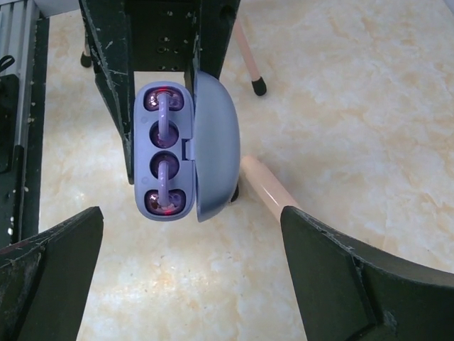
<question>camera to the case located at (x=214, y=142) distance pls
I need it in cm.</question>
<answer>12 centimetres</answer>
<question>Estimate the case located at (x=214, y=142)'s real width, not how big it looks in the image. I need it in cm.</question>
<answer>5 centimetres</answer>
